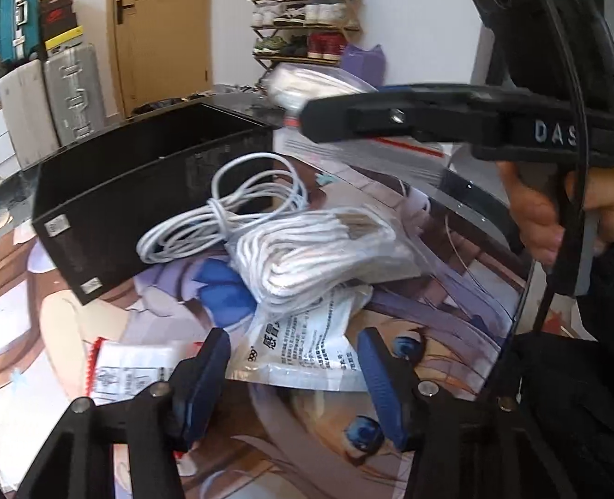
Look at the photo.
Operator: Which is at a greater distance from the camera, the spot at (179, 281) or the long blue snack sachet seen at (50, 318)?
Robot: no long blue snack sachet in this image
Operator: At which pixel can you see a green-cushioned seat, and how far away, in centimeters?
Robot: not visible
Operator: I want to know how far the sachet seen at (297, 350) is from the camera. I need it in centimeters.
Robot: 12.5 cm
